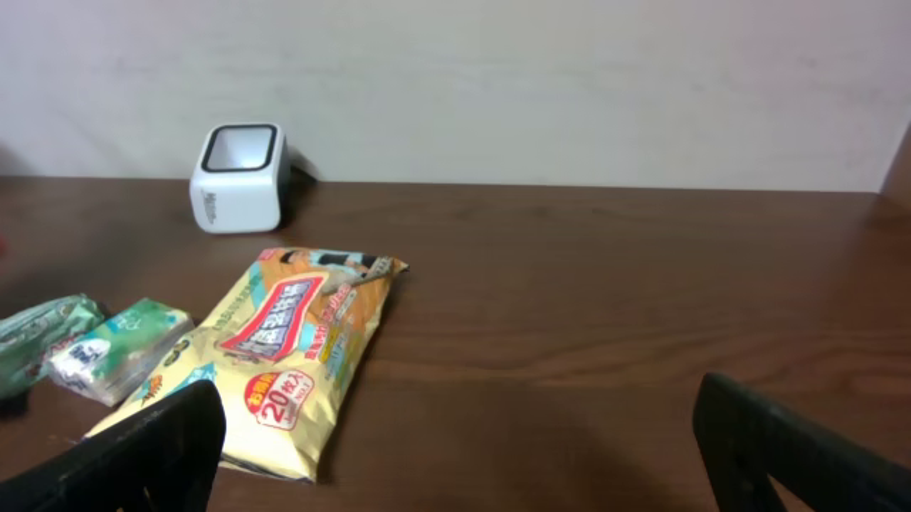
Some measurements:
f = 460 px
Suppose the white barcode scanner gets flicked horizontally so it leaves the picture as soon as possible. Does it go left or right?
left
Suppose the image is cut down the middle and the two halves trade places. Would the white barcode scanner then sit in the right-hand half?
yes
